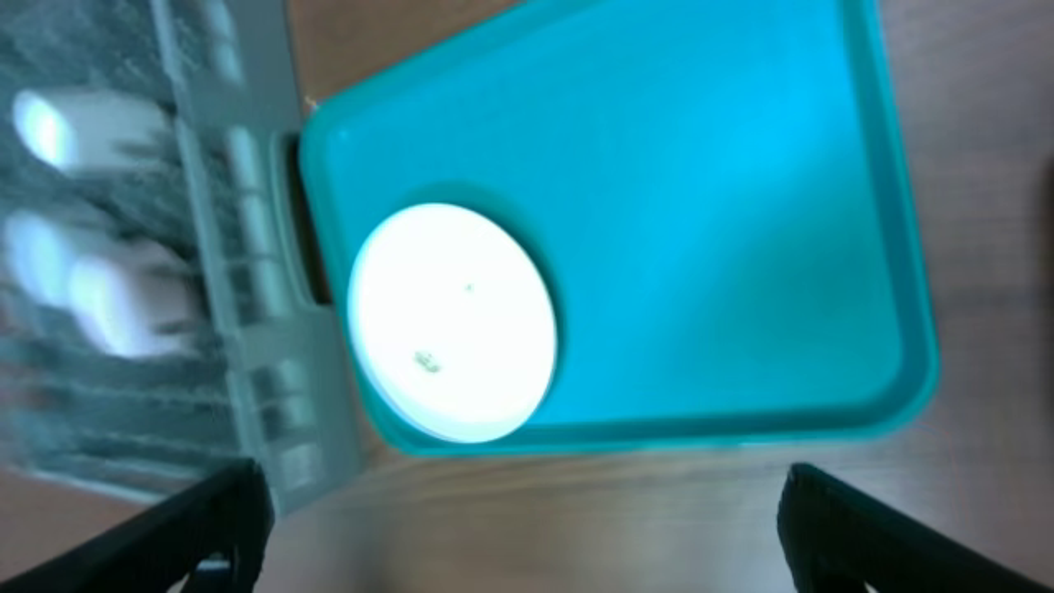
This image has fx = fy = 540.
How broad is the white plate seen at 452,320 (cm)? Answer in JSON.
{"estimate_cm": 18.8}
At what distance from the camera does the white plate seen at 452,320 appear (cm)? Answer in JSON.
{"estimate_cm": 41.7}
